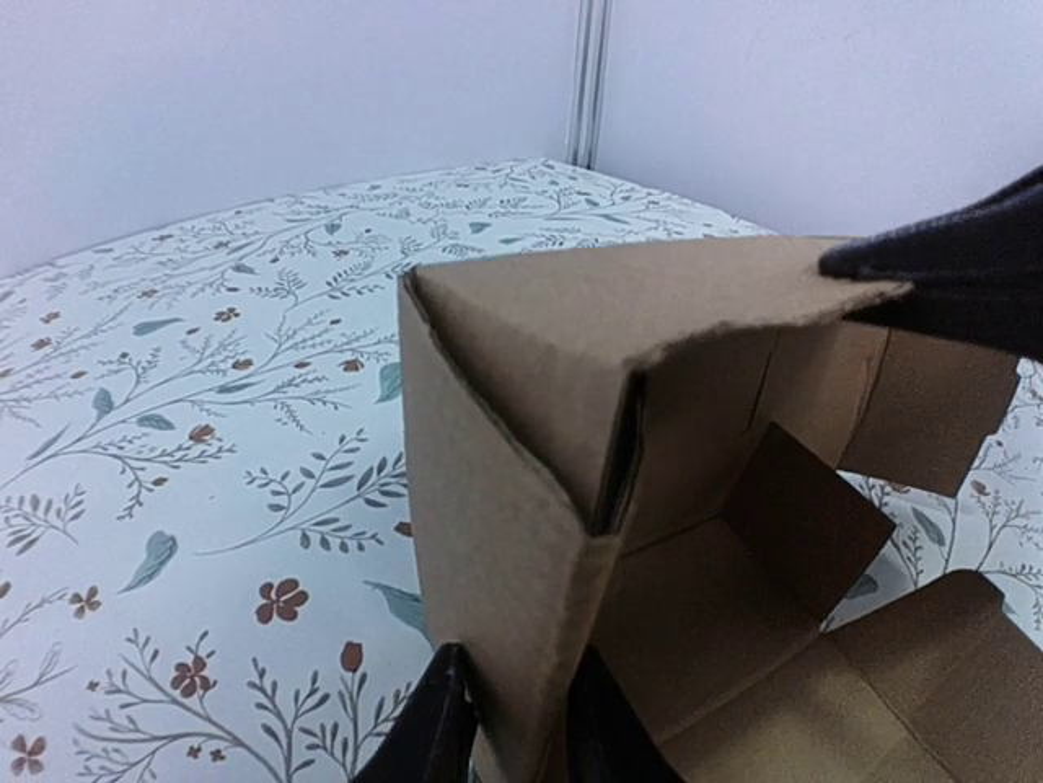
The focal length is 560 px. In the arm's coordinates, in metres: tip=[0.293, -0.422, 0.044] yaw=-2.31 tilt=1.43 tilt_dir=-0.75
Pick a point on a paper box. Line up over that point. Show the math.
Paper box: pixel (577, 498)
Going straight down, the gripper lands at: (518, 671)
Gap right in the image ≈ 0.002 m
Gap up in the image ≈ -0.011 m (measured parallel to the ground, though from here the point appears above the landing spot)
Image right, in the arm's axes = (cos(yaw), sin(yaw)) = (cos(-2.31), sin(-2.31)) = (-0.674, -0.739)
Image up, in the arm's axes = (-sin(yaw), cos(yaw)) = (0.739, -0.674)
Move = gap right × image right + gap up × image up = 0.002 × (-0.674, -0.739) + (-0.011) × (0.739, -0.674) = (-0.009, 0.006) m
Target = tip + move = (0.293, -0.422) + (-0.009, 0.006) = (0.284, -0.416) m
Distance to move = √((-0.009)² + 0.006²) = 0.011 m
Already lined up (within 0.02 m)? 0.011 < 0.02, so yes
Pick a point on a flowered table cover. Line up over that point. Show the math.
Flowered table cover: pixel (212, 615)
Going straight down, the gripper lands at: (518, 671)
Gap right in the image ≈ -0.086 m
Gap up in the image ≈ 0.029 m
Image right, in the arm's axes = (cos(yaw), sin(yaw)) = (cos(-2.31), sin(-2.31)) = (-0.674, -0.739)
Image up, in the arm's axes = (-sin(yaw), cos(yaw)) = (0.739, -0.674)
Move = gap right × image right + gap up × image up = -0.086 × (-0.674, -0.739) + 0.029 × (0.739, -0.674) = (0.079, 0.044) m
Target = tip + move = (0.293, -0.422) + (0.079, 0.044) = (0.372, -0.378) m
Distance to move = √(0.079² + 0.044²) = 0.090 m
Already lined up (within 0.02 m)? 0.090 ≥ 0.02, so no
